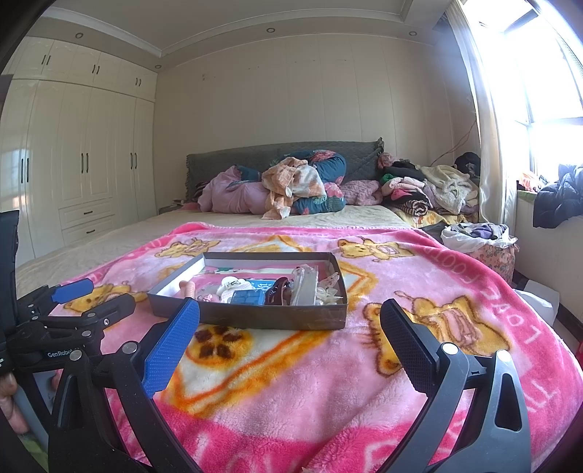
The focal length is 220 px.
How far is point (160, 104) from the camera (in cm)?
239.8
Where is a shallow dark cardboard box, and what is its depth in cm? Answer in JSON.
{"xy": [255, 318], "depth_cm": 28.0}
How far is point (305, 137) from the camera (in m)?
2.270
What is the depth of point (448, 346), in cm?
6.3
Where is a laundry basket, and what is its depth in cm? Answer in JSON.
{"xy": [481, 240], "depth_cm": 93.6}
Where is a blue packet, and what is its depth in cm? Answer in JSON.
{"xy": [247, 298], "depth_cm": 28.8}
